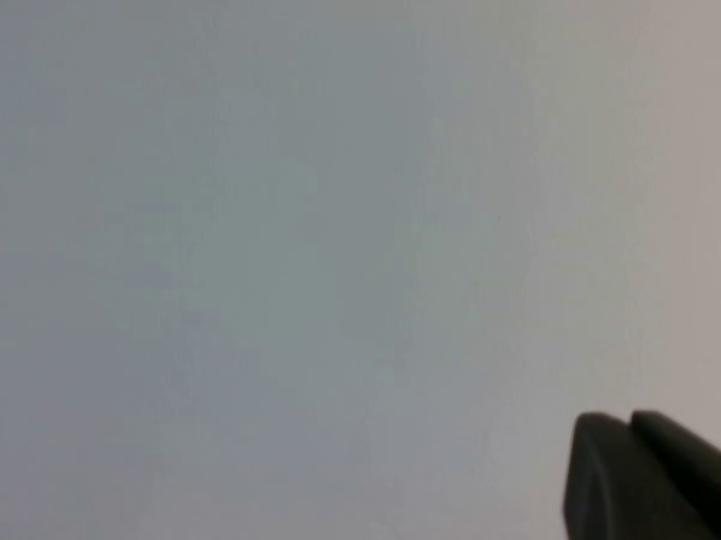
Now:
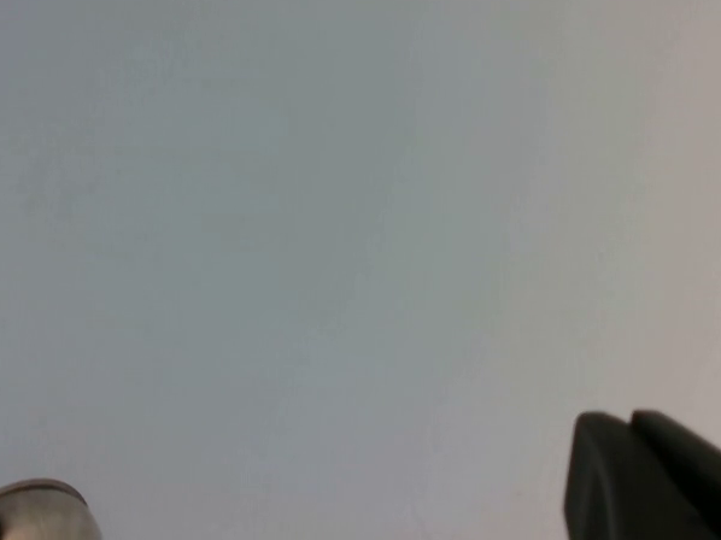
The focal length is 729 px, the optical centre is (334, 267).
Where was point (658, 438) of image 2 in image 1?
on the gripper
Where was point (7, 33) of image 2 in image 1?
out of view
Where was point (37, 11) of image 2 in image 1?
out of view
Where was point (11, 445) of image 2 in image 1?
out of view
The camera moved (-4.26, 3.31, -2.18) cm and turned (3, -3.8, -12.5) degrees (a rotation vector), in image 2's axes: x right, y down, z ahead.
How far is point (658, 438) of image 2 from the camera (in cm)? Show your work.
In image 1: it moves with the camera, so can't triangulate
Depth by eye ~ 10.4 cm
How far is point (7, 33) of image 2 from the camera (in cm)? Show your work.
In image 1: out of view, so can't triangulate
Depth by eye ~ 46.4 cm
